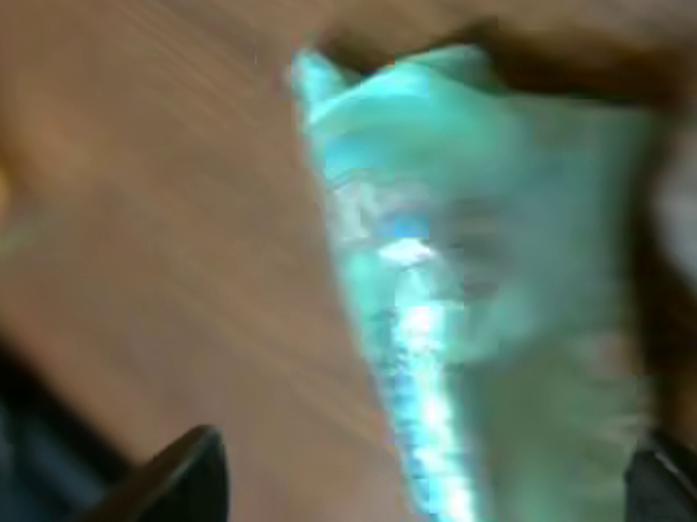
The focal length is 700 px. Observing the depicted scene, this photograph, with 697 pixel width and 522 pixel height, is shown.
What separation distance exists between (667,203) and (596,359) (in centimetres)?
3.1

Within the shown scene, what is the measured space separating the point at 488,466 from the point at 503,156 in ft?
0.171

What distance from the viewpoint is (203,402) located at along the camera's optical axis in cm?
29.7

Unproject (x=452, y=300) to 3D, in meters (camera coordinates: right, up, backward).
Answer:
(0.017, -0.006, -0.111)

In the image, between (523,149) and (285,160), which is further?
(285,160)

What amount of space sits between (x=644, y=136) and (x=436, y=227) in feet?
0.136

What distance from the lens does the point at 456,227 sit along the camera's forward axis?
10.8cm

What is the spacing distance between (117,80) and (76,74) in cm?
2.2

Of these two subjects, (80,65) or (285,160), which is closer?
(285,160)

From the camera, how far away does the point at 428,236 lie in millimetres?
109

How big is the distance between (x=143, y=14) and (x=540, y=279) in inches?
5.17

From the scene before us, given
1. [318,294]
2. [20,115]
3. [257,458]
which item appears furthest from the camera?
[257,458]

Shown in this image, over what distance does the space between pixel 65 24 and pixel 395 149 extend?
0.147m

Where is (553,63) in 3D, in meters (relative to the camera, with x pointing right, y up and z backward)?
(0.037, 0.035, -0.120)

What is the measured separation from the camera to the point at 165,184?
22.6 centimetres

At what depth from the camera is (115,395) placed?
0.362 meters

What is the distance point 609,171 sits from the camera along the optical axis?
0.115 m

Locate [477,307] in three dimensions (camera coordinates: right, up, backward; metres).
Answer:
(0.021, -0.007, -0.112)

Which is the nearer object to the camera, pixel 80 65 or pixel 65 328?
pixel 80 65

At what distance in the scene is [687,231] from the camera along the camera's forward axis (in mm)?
121

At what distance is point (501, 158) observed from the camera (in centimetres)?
10.7

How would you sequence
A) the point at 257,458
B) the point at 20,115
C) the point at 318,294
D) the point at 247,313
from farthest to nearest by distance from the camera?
the point at 257,458
the point at 20,115
the point at 247,313
the point at 318,294

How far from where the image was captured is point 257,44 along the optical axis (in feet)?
0.541
